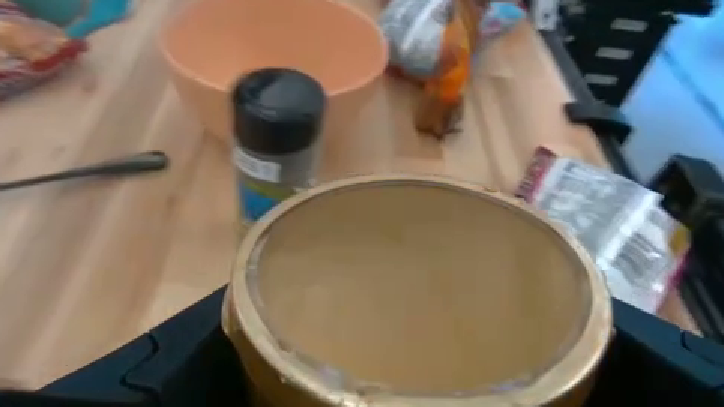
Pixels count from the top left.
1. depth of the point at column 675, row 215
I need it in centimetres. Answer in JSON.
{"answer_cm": 32.3}
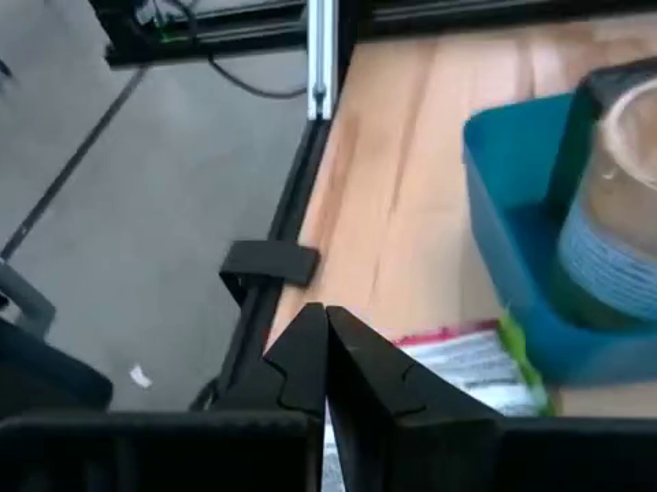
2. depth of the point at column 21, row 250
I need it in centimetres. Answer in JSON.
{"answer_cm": 157.8}
